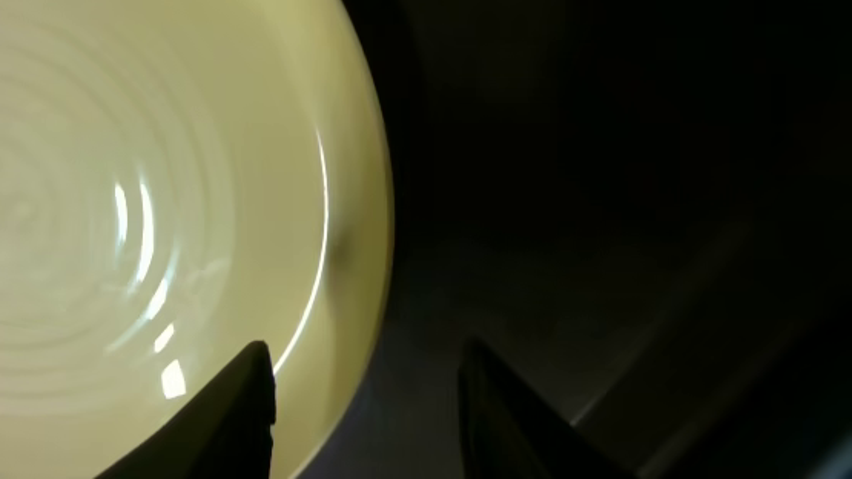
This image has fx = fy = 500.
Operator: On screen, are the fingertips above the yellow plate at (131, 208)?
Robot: no
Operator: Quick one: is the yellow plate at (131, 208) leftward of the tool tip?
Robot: yes
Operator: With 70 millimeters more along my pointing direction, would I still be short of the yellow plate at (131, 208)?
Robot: no
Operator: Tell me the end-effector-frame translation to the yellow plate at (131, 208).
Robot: left 54 millimeters; up 20 millimeters; forward 35 millimeters
